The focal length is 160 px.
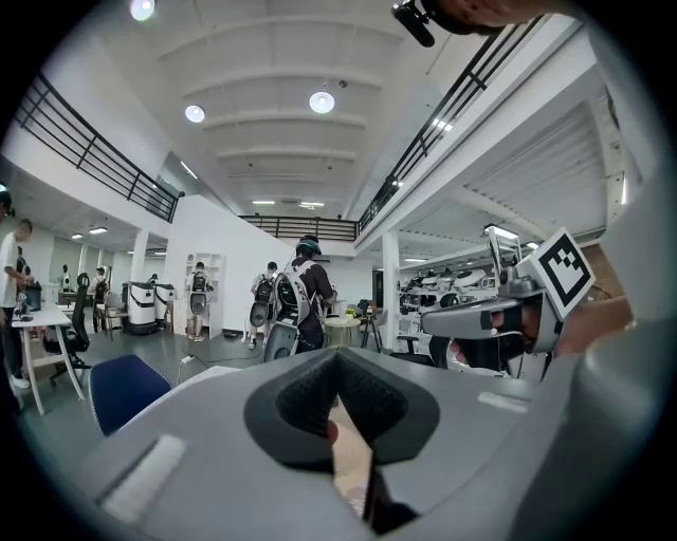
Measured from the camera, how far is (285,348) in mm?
1239

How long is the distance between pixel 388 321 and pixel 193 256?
4613 mm

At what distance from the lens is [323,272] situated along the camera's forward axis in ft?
4.476

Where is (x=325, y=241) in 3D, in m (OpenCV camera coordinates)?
(-0.443, -0.941, 5.422)

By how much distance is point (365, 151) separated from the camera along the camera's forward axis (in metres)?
4.606

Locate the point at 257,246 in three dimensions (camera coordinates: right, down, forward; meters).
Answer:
(-1.940, -0.532, 3.598)

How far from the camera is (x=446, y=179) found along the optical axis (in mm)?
1480

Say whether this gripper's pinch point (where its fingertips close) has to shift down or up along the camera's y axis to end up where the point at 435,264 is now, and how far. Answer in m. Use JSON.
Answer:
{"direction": "up", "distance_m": 0.115}

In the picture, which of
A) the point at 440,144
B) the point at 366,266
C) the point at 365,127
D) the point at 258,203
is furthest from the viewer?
the point at 258,203

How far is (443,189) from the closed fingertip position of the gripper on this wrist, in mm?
2243

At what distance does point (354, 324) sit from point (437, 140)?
312.1 cm

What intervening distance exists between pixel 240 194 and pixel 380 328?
8560 millimetres

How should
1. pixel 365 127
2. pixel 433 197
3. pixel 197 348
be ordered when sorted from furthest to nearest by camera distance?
pixel 365 127 > pixel 197 348 > pixel 433 197

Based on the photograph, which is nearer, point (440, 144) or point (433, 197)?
point (440, 144)

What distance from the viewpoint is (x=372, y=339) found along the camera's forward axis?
133.89 inches

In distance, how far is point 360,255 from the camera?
18.588ft

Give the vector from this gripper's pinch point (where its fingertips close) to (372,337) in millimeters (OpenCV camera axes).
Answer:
(807, 1571, 3432)

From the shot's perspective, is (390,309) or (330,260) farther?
(330,260)

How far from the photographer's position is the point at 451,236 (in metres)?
3.860

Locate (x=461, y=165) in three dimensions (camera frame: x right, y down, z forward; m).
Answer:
(1.287, -1.081, 1.244)

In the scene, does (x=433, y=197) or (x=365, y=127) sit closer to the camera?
(x=433, y=197)

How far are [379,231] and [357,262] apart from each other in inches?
119.64

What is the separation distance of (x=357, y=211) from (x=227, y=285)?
685.0cm

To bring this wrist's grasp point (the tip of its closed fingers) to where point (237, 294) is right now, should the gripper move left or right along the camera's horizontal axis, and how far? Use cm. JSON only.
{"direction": "left", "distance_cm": 234.7}

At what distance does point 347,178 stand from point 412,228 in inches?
175.37

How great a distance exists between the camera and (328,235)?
556.8cm

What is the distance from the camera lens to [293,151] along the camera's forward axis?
4962mm
